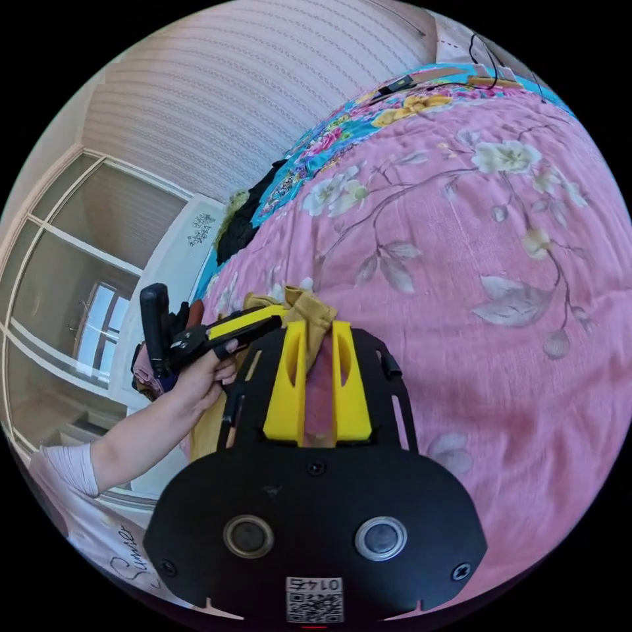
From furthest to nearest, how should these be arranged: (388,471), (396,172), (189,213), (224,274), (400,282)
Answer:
(189,213) > (224,274) > (396,172) > (400,282) > (388,471)

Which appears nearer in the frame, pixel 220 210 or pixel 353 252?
pixel 353 252

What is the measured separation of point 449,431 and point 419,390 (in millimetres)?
30

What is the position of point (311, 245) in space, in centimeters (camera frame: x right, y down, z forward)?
(-0.9, -10.6, 23.7)

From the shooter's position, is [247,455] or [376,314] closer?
[247,455]

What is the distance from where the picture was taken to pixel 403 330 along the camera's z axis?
0.389 ft

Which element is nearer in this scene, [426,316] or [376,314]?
[426,316]

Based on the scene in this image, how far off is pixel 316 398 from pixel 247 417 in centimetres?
8.9

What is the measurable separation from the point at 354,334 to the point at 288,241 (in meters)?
0.25

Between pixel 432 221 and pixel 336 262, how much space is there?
0.10 meters

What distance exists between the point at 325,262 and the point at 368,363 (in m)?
0.15

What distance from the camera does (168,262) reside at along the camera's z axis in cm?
112.1

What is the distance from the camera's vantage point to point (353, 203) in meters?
0.20

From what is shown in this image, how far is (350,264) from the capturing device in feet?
0.58

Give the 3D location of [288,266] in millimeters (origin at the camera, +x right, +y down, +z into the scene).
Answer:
(-45, -86, 268)

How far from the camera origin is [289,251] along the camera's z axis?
0.28 m

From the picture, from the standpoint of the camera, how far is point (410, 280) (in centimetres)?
12.7

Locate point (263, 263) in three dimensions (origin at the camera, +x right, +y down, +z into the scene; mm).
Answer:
(-108, -121, 347)

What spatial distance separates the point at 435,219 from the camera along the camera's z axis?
0.395ft

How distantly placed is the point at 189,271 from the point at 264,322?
148.2 cm

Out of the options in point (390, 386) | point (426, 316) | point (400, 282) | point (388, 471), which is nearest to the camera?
point (388, 471)

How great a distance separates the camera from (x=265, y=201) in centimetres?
69.3

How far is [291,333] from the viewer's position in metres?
0.11
